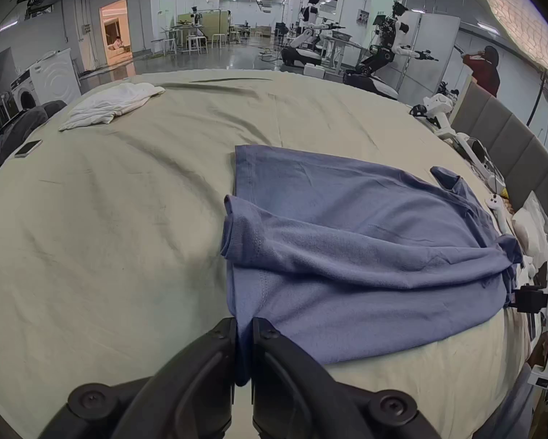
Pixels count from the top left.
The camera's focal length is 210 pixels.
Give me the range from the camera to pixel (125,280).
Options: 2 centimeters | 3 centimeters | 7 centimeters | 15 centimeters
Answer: 15 centimeters
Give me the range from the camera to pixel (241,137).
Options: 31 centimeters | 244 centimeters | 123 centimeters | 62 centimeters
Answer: 31 centimeters
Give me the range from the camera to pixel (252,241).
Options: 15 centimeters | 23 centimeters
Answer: 15 centimeters
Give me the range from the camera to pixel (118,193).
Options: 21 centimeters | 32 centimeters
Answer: 21 centimeters
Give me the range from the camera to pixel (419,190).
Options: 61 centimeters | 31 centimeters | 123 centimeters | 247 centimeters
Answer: 31 centimeters
